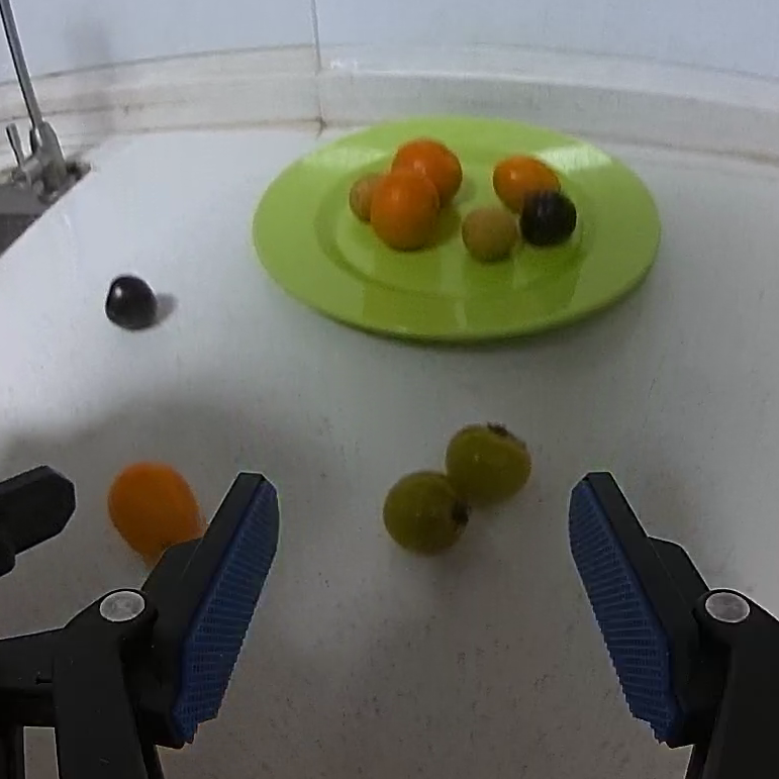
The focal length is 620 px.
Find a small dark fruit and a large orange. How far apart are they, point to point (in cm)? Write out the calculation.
Small dark fruit: pixel (546, 212), depth ≈ 31.1 cm
Large orange: pixel (405, 203), depth ≈ 30.2 cm
Offset across the image ≈ 7.1 cm
Depth offset = 31.1 - 30.2 = 0.9 cm
Total distance = √(offset across the image² + depth offset²) = √(7.1² + 0.9²) = 7.2 cm
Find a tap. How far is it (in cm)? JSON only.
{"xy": [40, 167], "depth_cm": 42.1}
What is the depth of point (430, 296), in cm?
29.2
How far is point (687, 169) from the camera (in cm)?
40.2
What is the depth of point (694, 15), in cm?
37.1
